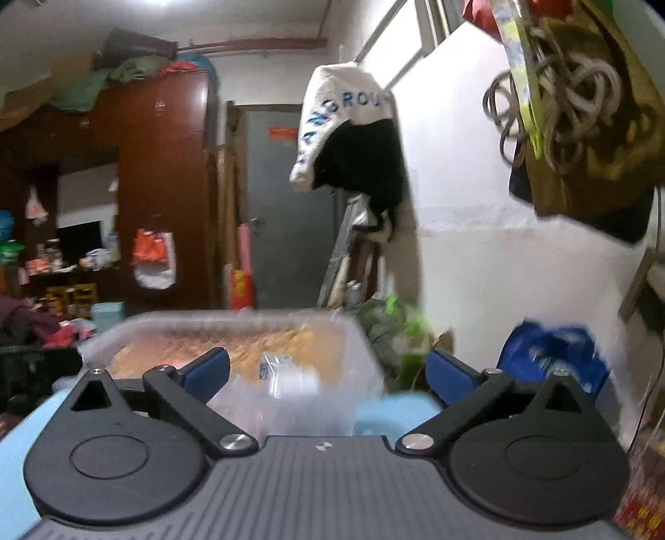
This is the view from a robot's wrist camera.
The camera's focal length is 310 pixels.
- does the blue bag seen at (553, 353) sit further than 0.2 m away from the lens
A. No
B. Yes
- B.
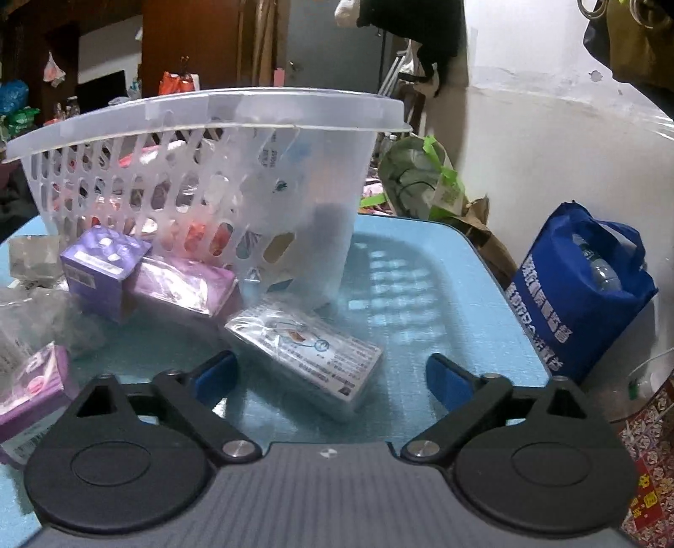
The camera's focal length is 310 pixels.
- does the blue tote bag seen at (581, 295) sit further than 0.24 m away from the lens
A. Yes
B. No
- A.
